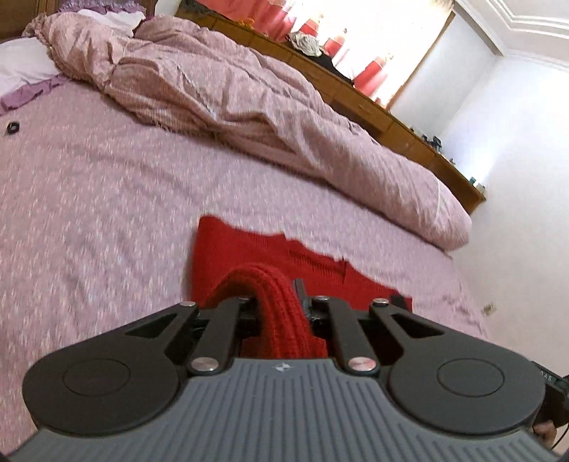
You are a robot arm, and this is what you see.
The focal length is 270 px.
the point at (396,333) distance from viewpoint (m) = 0.073
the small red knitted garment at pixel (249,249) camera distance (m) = 0.379
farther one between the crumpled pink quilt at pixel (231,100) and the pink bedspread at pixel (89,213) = crumpled pink quilt
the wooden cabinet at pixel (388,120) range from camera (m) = 2.262
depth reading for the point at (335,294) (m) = 0.436
